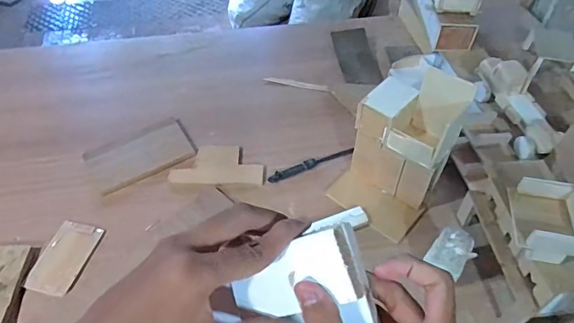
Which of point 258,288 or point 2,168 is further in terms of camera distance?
point 2,168

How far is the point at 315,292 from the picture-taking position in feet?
0.871

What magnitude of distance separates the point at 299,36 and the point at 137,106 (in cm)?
59.5

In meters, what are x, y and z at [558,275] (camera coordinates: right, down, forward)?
(0.389, 0.163, 0.635)

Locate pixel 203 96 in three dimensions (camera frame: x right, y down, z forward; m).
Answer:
(-0.211, -0.166, 1.120)

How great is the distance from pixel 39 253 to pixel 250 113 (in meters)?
0.538

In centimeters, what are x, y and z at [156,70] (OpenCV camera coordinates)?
(-34.6, -24.1, 117.1)

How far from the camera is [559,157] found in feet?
2.738

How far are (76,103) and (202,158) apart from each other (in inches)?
14.23

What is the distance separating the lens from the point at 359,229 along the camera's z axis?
86.4 cm

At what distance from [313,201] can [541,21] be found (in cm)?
112.2

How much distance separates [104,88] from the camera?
3.641ft

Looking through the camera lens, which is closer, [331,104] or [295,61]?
[331,104]

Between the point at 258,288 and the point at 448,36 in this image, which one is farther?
the point at 448,36

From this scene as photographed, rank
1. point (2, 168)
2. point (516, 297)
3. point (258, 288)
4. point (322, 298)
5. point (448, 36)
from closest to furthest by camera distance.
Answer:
1. point (322, 298)
2. point (258, 288)
3. point (516, 297)
4. point (2, 168)
5. point (448, 36)

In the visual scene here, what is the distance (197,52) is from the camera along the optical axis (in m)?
1.254

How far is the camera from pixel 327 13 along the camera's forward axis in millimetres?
2238

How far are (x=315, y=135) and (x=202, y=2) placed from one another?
1.996 metres

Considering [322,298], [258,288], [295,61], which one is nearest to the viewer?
[322,298]

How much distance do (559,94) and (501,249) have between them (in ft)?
1.855

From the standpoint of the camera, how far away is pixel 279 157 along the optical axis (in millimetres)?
995

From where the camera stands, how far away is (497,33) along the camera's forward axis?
130.4 centimetres

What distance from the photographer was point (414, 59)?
3.636 ft
